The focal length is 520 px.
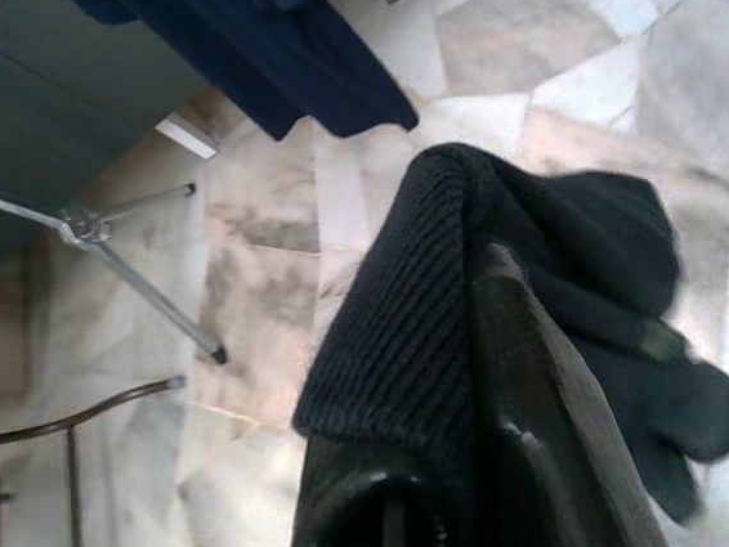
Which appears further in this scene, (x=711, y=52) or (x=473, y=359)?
(x=711, y=52)

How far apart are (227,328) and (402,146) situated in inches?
20.15

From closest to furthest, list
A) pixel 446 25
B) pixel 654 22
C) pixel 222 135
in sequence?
pixel 654 22 < pixel 446 25 < pixel 222 135

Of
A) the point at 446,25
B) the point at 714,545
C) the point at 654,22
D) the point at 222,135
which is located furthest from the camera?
the point at 222,135

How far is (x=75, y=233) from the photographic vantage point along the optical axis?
0.889 metres

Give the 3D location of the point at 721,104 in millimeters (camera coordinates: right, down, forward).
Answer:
(517, -244, 721)

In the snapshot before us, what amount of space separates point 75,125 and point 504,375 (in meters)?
1.083

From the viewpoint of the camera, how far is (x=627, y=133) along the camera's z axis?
0.777m

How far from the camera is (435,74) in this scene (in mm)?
980

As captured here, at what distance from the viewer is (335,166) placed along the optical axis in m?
1.045

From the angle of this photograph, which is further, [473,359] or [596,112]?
[596,112]

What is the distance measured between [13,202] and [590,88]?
95.1cm

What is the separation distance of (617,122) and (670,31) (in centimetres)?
16.7

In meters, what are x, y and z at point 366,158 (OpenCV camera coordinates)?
(0.005, -0.225, 1.010)

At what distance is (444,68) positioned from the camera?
0.971m

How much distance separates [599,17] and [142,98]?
2.691ft

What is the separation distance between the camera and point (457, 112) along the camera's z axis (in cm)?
93.3

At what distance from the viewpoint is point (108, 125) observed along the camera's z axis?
3.207ft

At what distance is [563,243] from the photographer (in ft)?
0.386

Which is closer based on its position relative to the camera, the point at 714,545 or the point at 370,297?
the point at 370,297

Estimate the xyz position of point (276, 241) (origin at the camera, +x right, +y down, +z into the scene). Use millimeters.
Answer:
(-180, -67, 1073)

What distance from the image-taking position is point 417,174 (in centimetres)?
8.1

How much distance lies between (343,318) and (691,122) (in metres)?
0.857
